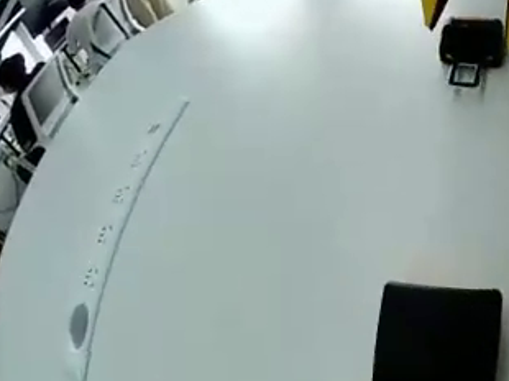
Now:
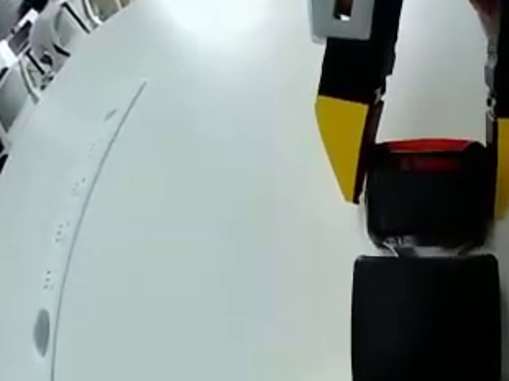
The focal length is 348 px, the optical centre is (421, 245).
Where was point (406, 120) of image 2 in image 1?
[433, 156]
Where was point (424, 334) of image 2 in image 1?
[433, 350]
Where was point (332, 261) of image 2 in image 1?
[360, 281]
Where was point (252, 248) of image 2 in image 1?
[289, 263]
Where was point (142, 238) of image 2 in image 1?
[184, 243]
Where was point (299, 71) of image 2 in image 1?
[338, 100]
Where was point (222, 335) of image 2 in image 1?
[257, 337]
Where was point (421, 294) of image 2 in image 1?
[433, 317]
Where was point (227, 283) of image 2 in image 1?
[264, 291]
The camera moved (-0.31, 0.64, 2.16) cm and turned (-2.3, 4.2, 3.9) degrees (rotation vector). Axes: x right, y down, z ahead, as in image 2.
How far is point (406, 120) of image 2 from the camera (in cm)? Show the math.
In image 1: (433, 156)
Lens distortion: too large to triangulate
Depth ≈ 17.7 cm
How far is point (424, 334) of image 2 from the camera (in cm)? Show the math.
In image 1: (433, 350)
Lens distortion: small
Without the rotation = (433, 350) rotated by (2.3, -4.2, -3.9) degrees = (414, 335)
Shift in x = 414 − 424 = -10 px
Pixels from centre = 414 − 421 = -7 px
Depth = (focal length × move right − pixels from centre × move ahead) ÷ shift = (348 × (-0.31) − (-7) × 2.16) ÷ (-10) = (-107.88 − (-15.12)) ÷ (-10) = -92.76 ÷ (-10) = 9.3 cm
